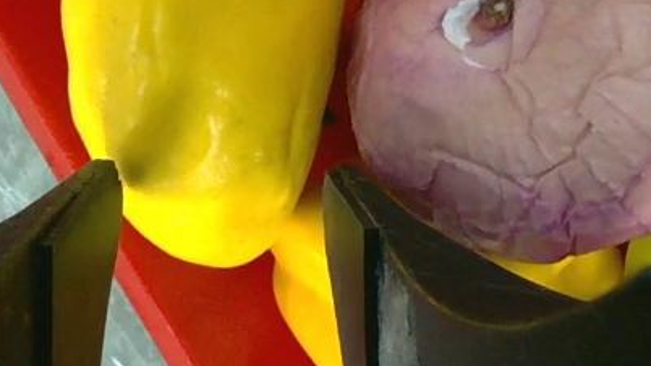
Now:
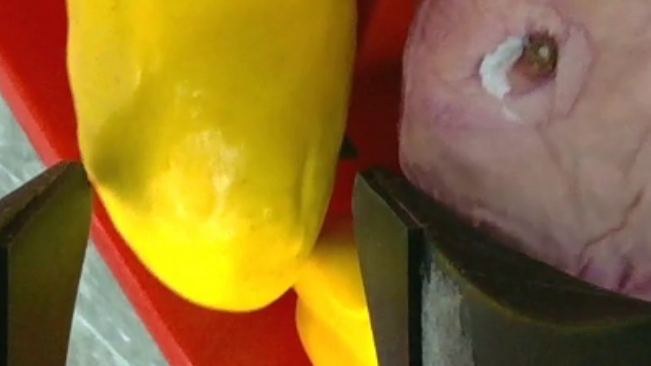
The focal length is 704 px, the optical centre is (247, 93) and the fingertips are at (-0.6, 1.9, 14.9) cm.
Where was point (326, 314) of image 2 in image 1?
[304, 272]
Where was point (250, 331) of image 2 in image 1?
[232, 290]
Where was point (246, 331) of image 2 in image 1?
[229, 290]
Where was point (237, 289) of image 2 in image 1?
[225, 240]
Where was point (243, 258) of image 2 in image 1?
[233, 205]
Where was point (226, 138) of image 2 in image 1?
[222, 76]
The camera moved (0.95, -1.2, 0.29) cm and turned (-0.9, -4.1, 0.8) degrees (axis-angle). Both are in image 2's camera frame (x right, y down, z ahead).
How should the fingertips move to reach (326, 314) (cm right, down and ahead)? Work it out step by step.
Same point in image 1: (304, 272)
Lens distortion: small
With the camera's turn undone = (304, 272) rotated by (0.9, 4.1, -0.8) degrees = (357, 261)
Shift in y = 261 - 314 = -53 px
Pixels from centre = 261 - 93 = 168 px
Depth = (focal length * move down - pixels from centre * move ahead) / shift = (704 * (-1.2) - 168 * 0.29) / (-53) = (-844.8 - 48.72) / (-53) = -893.52 / (-53) = 16.9 cm
Right of the camera = (x - centre x) * depth / focal length = (326 - 247) * 16.9 / 704 = 1.9 cm
Down from the camera = (y - centre y) * depth / focal length = (314 - 93) * 16.9 / 704 = 5.3 cm
From the fingertips = (right, down, depth) - fingertips = (1.9, 5.3, 16.9) - (-0.6, 1.9, 14.9) = (2.5, 3.4, 2.0) cm
Between the fingers? no
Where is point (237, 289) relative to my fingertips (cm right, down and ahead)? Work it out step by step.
Same point in image 1: (225, 240)
Lens distortion: small
With the camera's turn undone = (225, 240) rotated by (0.9, 4.1, -0.8) degrees = (277, 228)
Shift in y = 228 - 289 = -61 px
Pixels from centre = 228 - 93 = 135 px
Depth = (focal length * move down - pixels from centre * move ahead) / shift = (704 * (-1.2) - 135 * 0.29) / (-61) = (-844.8 - 39.15) / (-61) = -883.95 / (-61) = 14.5 cm
Right of the camera = (x - centre x) * depth / focal length = (237 - 247) * 14.5 / 704 = -0.2 cm
Down from the camera = (y - centre y) * depth / focal length = (289 - 93) * 14.5 / 704 = 4.0 cm
From the fingertips = (right, down, depth) - fingertips = (-0.2, 4.0, 14.5) - (-0.6, 1.9, 14.9) = (0.4, 2.1, -0.4) cm
Between the fingers? maybe
